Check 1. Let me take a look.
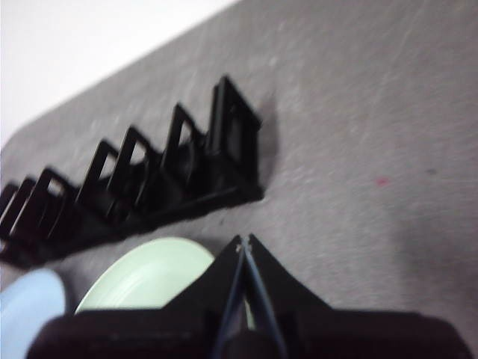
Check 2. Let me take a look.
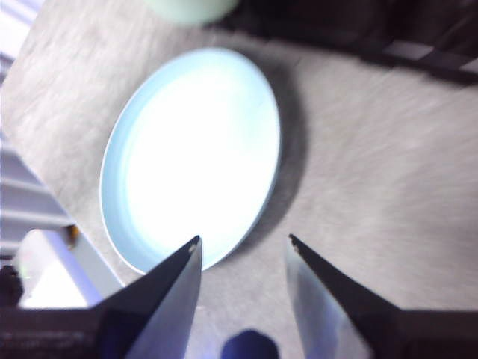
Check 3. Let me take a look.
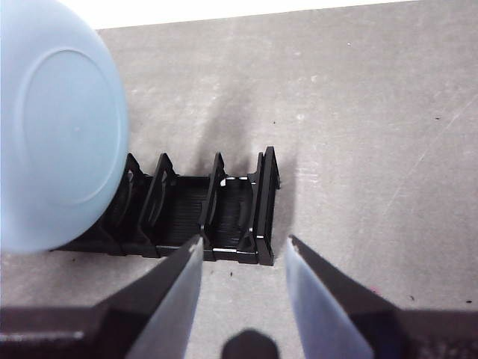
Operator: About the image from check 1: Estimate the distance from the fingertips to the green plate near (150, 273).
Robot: I'd put it at 24.8 centimetres.
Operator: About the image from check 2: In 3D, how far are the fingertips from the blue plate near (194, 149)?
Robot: The fingertips are 19.5 centimetres from the blue plate near (194, 149).
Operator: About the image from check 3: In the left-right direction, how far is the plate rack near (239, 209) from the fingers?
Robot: That's 0.7 centimetres left.
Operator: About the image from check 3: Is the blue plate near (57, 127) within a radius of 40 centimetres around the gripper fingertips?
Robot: Yes
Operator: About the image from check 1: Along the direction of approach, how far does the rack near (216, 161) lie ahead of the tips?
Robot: Around 16.7 centimetres forward.
